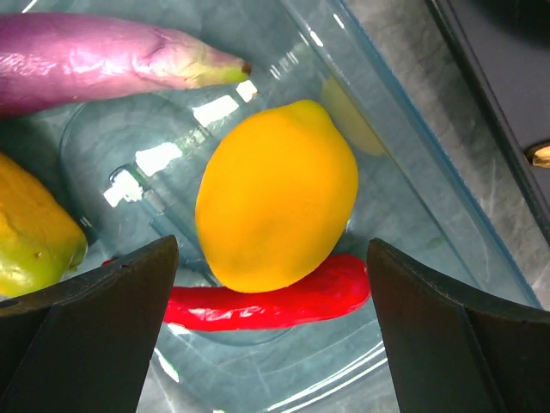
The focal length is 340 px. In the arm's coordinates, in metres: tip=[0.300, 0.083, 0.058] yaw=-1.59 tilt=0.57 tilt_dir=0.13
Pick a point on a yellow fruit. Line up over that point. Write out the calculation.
Yellow fruit: at (278, 193)
Spot straight below the gripper: (269, 246)
Error right in the image ≈ 0.004 m
Error up in the image ≈ 0.026 m
Image right, in the arm's axes = (cos(yaw), sin(yaw)) = (cos(-1.59), sin(-1.59)) = (-0.019, -1.000)
Image up, in the arm's axes = (-sin(yaw), cos(yaw)) = (1.000, -0.019)
Move = error right · image right + error up · image up = 0.004 · (-0.019, -1.000) + 0.026 · (1.000, -0.019) = (0.026, -0.004) m
Goal = tip + move = (0.300, 0.083) + (0.026, -0.004) = (0.326, 0.079) m
Distance to move = √(0.026² + (-0.004)²) = 0.026 m
Lined up to begin with (within 0.02 m)? 0.026 ≥ 0.02, so no
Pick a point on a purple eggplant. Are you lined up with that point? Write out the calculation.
Purple eggplant: at (60, 58)
Spot straight below the gripper: (269, 246)
Error right in the image ≈ -0.088 m
Error up in the image ≈ 0.079 m
Image right, in the arm's axes = (cos(yaw), sin(yaw)) = (cos(-1.59), sin(-1.59)) = (-0.019, -1.000)
Image up, in the arm's axes = (-sin(yaw), cos(yaw)) = (1.000, -0.019)
Move = error right · image right + error up · image up = -0.088 · (-0.019, -1.000) + 0.079 · (1.000, -0.019) = (0.081, 0.086) m
Goal = tip + move = (0.300, 0.083) + (0.081, 0.086) = (0.381, 0.169) m
Distance to move = √(0.081² + 0.086²) = 0.118 m
Lined up (within 0.02 m)? 0.118 ≥ 0.02, so no
